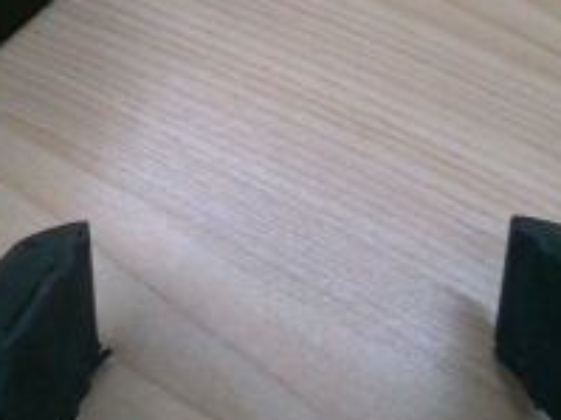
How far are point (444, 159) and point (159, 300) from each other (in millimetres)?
64

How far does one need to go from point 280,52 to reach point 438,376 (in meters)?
0.08

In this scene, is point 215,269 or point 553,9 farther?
point 553,9

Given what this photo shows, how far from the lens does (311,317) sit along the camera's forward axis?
0.11m

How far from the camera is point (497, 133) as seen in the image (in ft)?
0.43

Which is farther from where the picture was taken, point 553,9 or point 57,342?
point 553,9

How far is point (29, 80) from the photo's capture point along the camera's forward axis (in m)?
0.13

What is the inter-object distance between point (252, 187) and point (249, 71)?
0.03 m

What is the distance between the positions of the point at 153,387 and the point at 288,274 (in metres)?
0.03

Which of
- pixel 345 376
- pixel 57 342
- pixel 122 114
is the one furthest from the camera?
pixel 122 114

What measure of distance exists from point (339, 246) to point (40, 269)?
0.06 meters

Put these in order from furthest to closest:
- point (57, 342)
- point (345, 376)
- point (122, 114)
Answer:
point (122, 114) > point (345, 376) > point (57, 342)

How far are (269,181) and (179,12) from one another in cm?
5.3

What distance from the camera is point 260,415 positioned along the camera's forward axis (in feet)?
0.32

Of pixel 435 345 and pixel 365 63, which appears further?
pixel 365 63

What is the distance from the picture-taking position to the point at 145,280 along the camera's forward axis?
110 millimetres

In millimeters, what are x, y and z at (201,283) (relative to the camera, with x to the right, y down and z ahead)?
(-14, 13, 110)

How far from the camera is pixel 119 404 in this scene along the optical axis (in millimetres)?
98

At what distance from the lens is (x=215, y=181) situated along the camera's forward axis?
121 mm

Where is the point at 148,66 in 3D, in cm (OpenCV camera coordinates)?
(-3.0, -3.2, 13.7)

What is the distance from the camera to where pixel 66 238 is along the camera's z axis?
0.270ft

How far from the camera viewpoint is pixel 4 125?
127mm

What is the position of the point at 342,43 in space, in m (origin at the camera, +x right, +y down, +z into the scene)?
(0.014, -0.038, 0.143)
